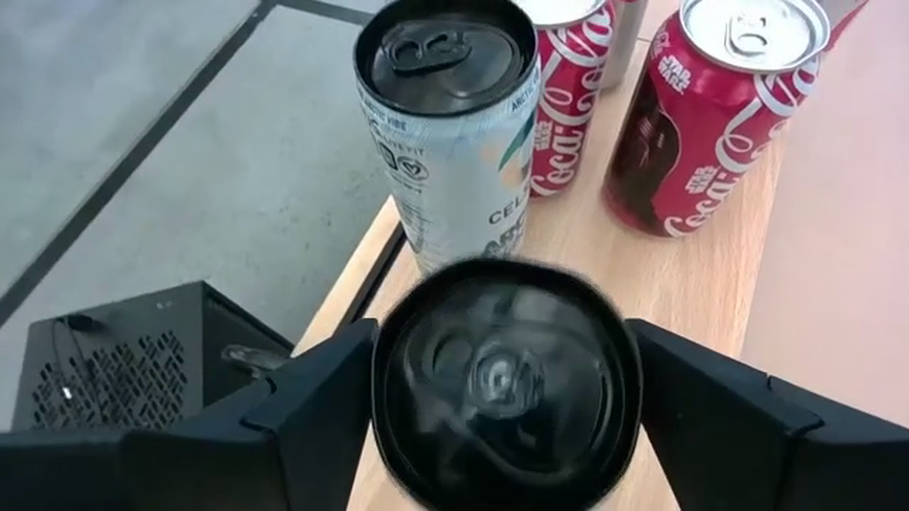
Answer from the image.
in-plane offset from the gripper's centerline to the tall white can at (448, 135): Left: 1.3 centimetres / up: 4.4 centimetres
